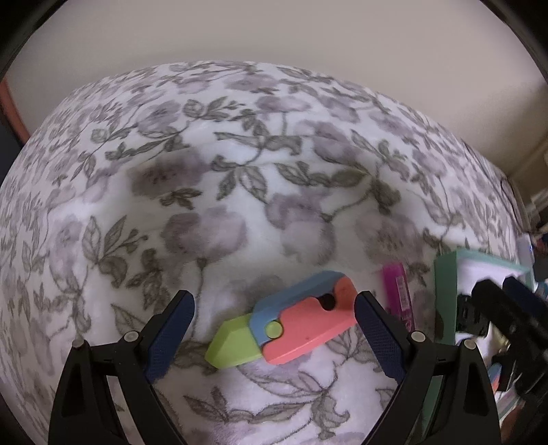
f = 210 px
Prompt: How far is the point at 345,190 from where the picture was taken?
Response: 17.7 centimeters

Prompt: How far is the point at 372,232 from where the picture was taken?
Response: 16.5 centimeters

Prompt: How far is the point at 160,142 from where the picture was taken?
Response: 18.7 centimeters

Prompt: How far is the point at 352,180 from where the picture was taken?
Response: 18.0 centimeters

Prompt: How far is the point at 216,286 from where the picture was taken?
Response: 13.8 centimeters

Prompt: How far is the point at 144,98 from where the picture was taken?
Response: 22.7 centimeters

